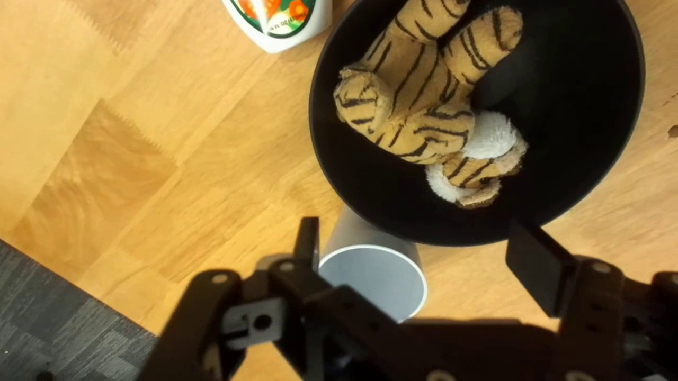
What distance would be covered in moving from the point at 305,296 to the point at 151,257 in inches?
13.96

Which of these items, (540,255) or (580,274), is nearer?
(580,274)

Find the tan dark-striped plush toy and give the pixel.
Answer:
(429, 100)

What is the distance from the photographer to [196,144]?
12.59 inches

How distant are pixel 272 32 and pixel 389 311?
0.674 feet

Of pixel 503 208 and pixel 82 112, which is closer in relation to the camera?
pixel 503 208

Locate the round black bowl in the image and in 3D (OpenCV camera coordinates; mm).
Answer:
[572, 174], at (140, -11, 234)

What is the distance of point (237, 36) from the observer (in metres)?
0.27

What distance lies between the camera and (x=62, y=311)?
1.83 m

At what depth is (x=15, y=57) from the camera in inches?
11.65

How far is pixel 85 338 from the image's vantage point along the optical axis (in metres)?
1.93

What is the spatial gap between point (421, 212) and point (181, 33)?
21.0cm

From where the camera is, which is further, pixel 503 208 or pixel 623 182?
pixel 623 182

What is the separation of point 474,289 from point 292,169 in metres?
0.20

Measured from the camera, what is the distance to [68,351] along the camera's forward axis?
6.604 feet

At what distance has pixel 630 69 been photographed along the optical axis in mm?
190

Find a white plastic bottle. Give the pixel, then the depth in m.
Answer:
(280,20), 0.217 m

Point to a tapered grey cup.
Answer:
[371, 281]

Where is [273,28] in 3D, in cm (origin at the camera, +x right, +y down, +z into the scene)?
(-3.8, -9.3, 22.0)

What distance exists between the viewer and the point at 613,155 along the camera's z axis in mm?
211

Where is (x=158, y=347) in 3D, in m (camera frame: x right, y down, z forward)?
(-0.040, 0.034, 0.085)
